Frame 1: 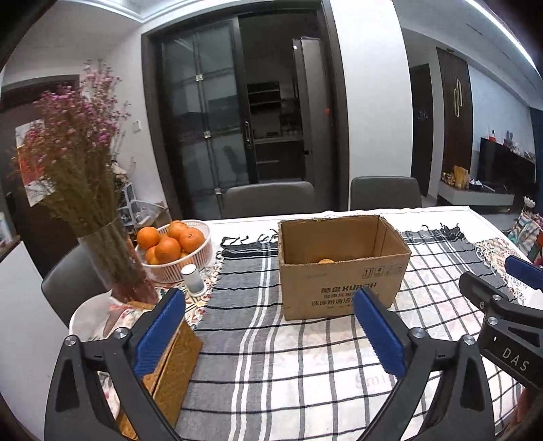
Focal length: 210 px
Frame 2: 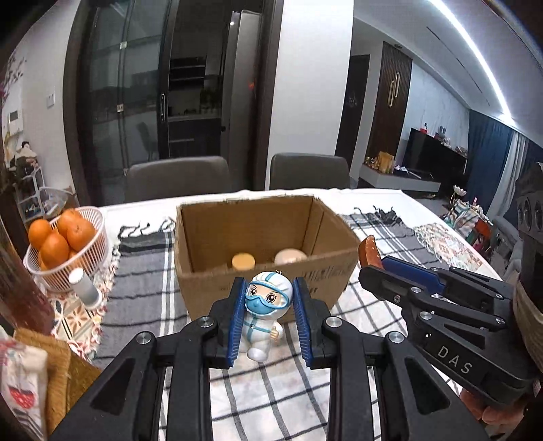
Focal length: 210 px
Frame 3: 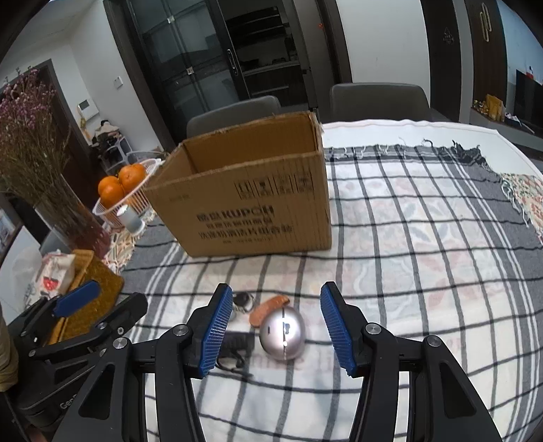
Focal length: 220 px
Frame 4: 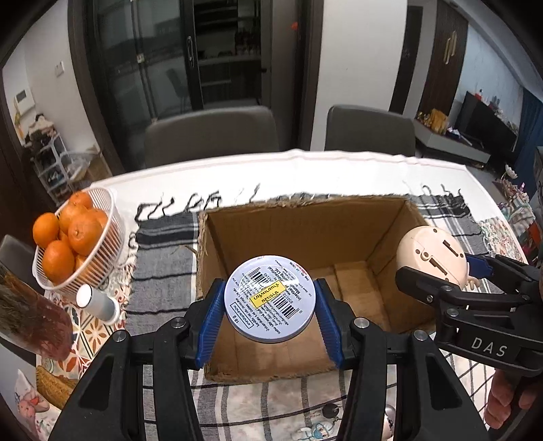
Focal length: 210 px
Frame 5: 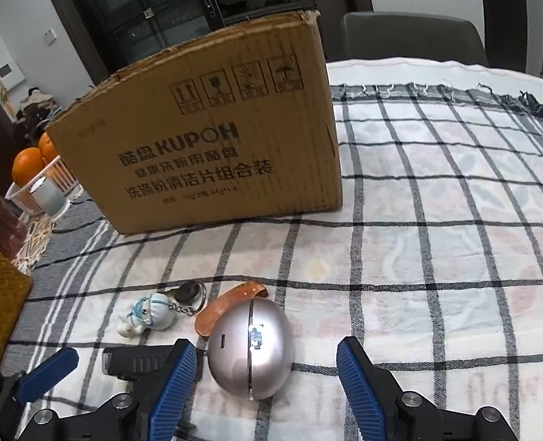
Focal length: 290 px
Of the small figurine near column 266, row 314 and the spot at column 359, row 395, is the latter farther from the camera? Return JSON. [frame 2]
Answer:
{"estimate": false}
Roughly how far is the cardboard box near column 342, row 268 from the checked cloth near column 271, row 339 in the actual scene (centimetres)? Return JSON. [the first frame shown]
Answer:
{"estimate_cm": 18.8}
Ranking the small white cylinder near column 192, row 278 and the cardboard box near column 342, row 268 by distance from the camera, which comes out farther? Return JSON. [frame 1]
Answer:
{"estimate": "small white cylinder"}
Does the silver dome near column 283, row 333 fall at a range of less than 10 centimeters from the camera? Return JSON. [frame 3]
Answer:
{"estimate": false}
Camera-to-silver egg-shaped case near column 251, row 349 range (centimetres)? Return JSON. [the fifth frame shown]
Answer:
{"estimate_cm": 14.0}
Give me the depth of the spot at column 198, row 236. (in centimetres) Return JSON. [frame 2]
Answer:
{"estimate_cm": 33.1}
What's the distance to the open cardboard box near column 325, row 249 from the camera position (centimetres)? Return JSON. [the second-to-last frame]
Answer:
{"estimate_cm": 26.2}
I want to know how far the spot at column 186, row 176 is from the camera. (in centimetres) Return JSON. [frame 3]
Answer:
{"estimate_cm": 35.3}
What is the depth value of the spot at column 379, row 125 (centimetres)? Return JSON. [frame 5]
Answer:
{"estimate_cm": 32.2}
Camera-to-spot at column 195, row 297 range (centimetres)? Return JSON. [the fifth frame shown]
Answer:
{"estimate_cm": 20.9}
